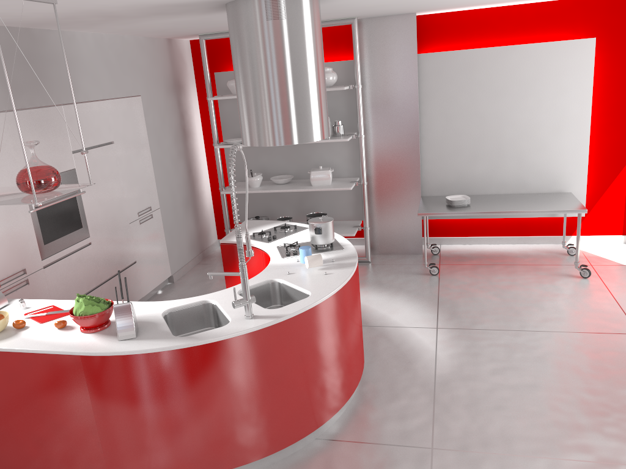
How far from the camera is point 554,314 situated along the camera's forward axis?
4.55 m

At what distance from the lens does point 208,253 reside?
6.90m

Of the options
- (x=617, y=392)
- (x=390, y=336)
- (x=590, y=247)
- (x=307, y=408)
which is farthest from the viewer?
(x=590, y=247)

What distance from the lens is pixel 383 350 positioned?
166 inches

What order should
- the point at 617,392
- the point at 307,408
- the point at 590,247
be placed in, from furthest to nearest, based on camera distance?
the point at 590,247 > the point at 617,392 > the point at 307,408

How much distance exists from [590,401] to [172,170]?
181 inches

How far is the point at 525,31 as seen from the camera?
5642 mm

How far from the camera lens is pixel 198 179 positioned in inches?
263

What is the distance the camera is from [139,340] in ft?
9.07

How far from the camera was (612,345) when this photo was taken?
157 inches

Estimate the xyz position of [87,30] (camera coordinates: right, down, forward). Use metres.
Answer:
(-1.87, -1.69, 4.49)

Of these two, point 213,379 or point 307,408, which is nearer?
point 213,379

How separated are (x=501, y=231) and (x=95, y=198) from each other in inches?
173

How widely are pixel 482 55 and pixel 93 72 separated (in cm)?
375

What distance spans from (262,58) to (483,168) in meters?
3.21

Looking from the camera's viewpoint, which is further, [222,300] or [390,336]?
[390,336]

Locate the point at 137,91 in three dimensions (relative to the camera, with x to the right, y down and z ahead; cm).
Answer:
(-174, -143, 540)

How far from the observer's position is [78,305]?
2.86 metres

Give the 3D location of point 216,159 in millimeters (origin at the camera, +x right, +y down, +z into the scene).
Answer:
(-1097, -853, 6178)

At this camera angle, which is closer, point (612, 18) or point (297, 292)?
point (297, 292)

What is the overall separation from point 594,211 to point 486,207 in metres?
1.54

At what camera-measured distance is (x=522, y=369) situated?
12.5 feet

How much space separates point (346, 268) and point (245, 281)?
88cm
